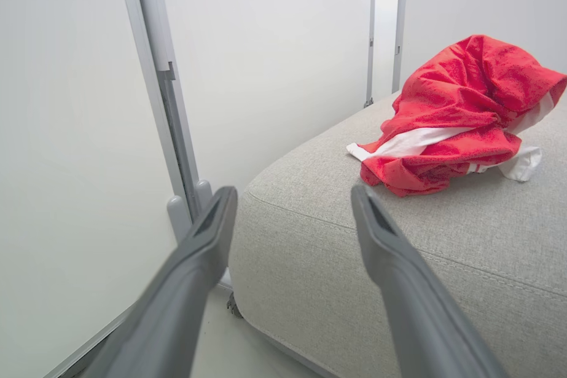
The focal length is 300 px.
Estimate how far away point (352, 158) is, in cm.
44.5
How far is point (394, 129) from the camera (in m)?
0.360
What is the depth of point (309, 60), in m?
0.998
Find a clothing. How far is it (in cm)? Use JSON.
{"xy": [457, 114], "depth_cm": 30.9}
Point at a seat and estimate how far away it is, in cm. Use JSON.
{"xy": [554, 256], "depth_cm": 25.6}
